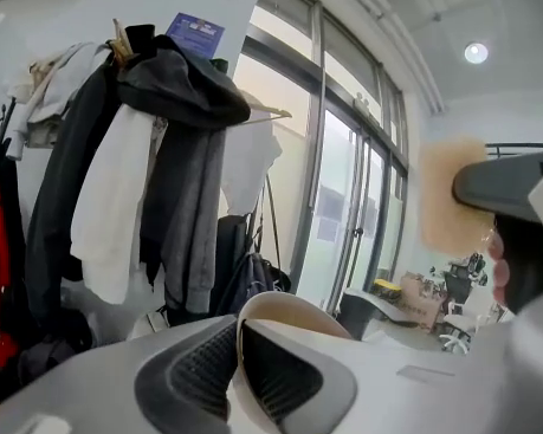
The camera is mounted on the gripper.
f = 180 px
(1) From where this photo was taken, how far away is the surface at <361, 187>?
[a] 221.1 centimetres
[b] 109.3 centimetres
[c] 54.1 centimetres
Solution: a
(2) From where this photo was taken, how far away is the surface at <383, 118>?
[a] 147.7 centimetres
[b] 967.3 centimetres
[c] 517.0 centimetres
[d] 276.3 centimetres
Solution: d
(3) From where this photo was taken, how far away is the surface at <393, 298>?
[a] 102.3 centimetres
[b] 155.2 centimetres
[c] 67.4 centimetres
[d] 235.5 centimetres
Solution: d
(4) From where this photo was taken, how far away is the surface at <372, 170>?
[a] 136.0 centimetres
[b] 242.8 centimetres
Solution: b
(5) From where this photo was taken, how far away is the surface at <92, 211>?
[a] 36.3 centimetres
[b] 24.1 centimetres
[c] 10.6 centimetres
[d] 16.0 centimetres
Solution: b
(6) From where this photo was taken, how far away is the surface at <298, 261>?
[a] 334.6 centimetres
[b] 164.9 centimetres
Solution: b
